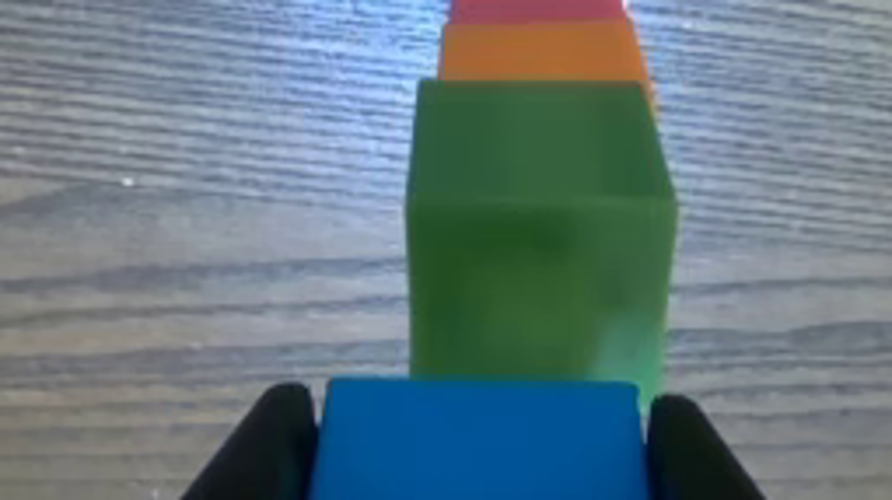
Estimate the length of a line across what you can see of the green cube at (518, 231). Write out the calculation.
Real span ~ 2.6 cm
Endpoints: (408, 221), (673, 245)
Span in pixels = sqrt((673 - 408)**2 + (245 - 221)**2) = 266 px
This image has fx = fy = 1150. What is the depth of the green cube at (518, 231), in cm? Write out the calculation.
Depth = focal length * real span / span in pixels = 1150 * 2.6 / 266 = 11.2 cm
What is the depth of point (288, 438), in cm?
8.3
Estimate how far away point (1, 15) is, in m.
0.212
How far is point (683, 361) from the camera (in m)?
0.246
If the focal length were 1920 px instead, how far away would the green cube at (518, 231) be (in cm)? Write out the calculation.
Depth = focal length * real span / span in pixels = 1920 * 2.6 / 266 = 18.8 cm
